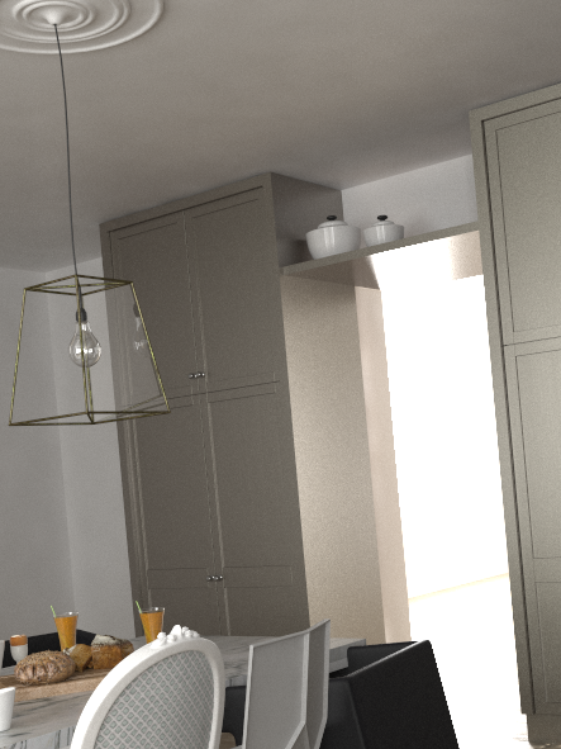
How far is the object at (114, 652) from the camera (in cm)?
295.3
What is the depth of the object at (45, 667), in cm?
280.7
